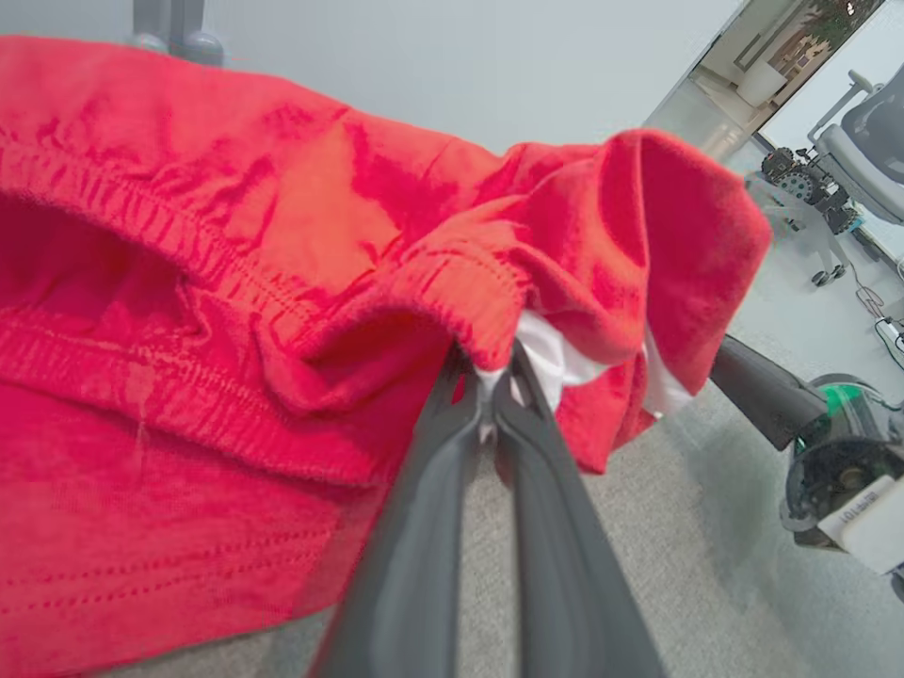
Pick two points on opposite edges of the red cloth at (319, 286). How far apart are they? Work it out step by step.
Real size ≈ 15.9 cm
Edges: (319, 96), (319, 607)
Apparent size = 607 − 96 = 511 px
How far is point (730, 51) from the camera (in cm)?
358.1
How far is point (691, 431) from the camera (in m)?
0.239
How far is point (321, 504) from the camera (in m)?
0.119
